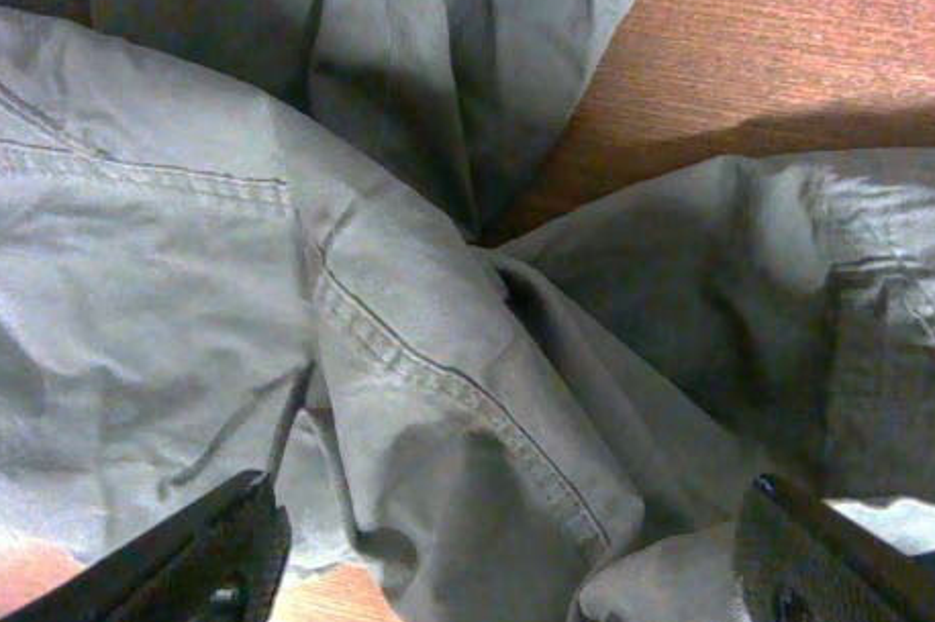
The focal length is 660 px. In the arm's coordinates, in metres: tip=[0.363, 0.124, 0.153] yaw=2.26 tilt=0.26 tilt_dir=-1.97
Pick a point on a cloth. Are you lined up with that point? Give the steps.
Cloth: pixel (203, 137)
Where the gripper would land: (551, 320)
Error right in the image ≈ -0.099 m
Error up in the image ≈ 0.052 m
Image right, in the arm's axes = (cos(yaw), sin(yaw)) = (cos(2.26), sin(2.26)) = (-0.636, 0.772)
Image up, in the arm's axes = (-sin(yaw), cos(yaw)) = (-0.772, -0.636)
Move = error right × image right + error up × image up = -0.099 × (-0.636, 0.772) + 0.052 × (-0.772, -0.636) = (0.023, -0.110) m
Goal = tip + move = (0.363, 0.124) + (0.023, -0.110) = (0.386, 0.014) m
Distance to move = √(0.023² + (-0.110)²) = 0.112 m
Lined up (within 0.02 m)? 0.112 ≥ 0.02, so no
